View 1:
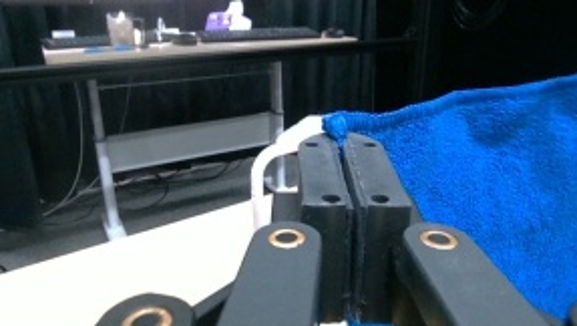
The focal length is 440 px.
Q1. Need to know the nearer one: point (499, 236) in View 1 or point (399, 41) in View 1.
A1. point (499, 236) in View 1

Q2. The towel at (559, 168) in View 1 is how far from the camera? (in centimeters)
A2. 18.0

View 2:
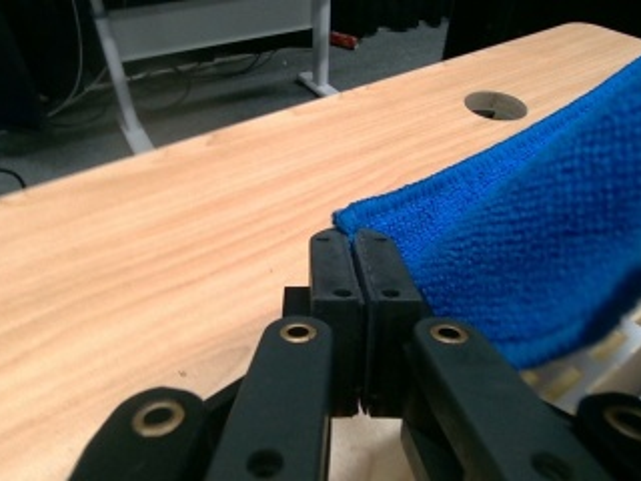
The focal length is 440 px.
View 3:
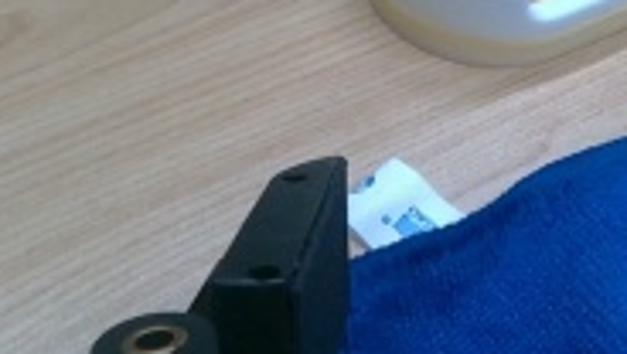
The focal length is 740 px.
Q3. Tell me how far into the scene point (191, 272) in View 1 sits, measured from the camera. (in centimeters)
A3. 46.9

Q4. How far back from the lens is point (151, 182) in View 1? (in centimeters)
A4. 218.6

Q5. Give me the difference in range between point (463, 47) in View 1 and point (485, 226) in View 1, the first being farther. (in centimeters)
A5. 135.5

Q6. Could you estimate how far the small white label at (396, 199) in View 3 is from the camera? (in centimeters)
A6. 15.9

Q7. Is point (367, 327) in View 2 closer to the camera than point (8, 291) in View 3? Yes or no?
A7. Yes.

